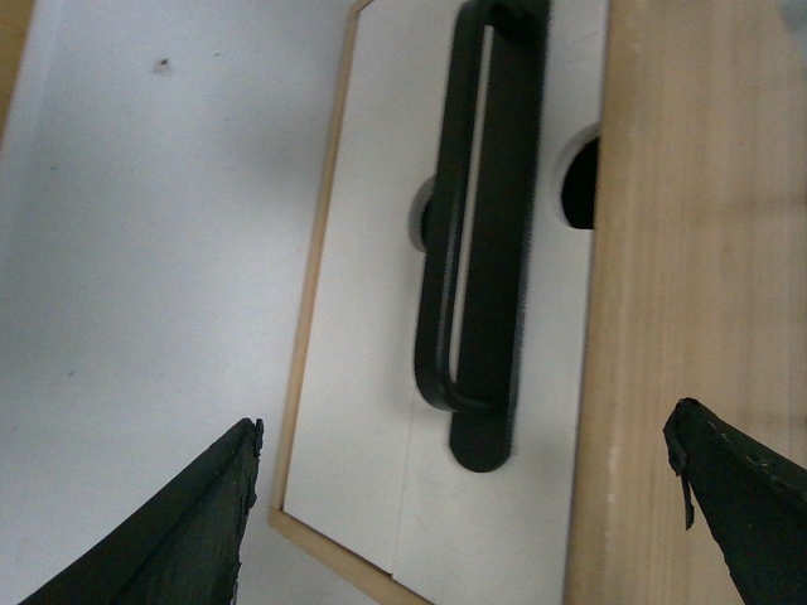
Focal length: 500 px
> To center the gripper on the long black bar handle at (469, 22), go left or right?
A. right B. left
A. right
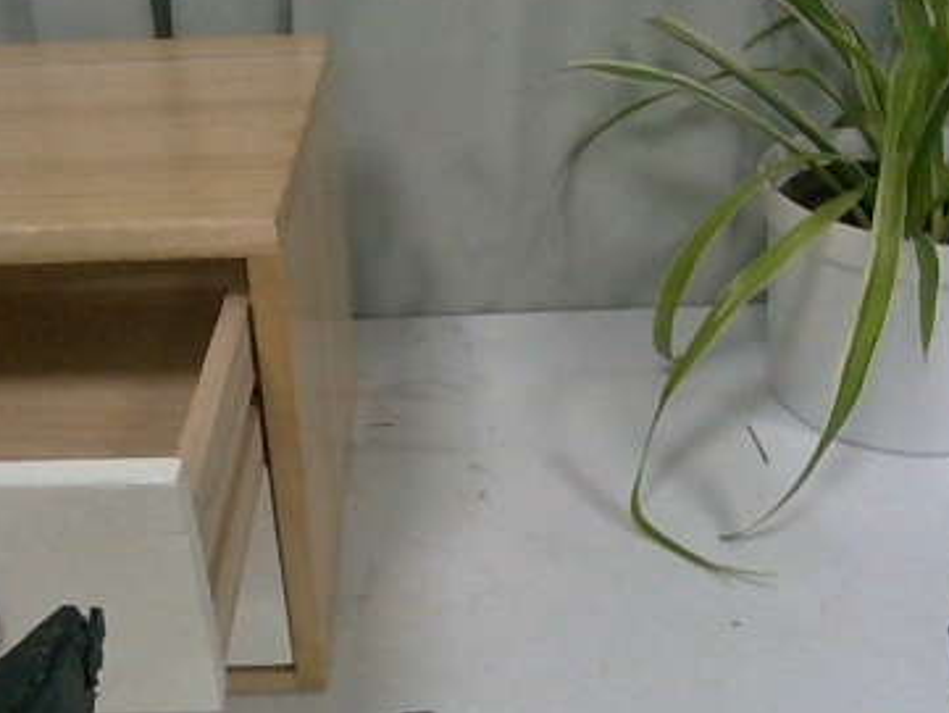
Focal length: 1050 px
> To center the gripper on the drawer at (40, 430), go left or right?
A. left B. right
A. left
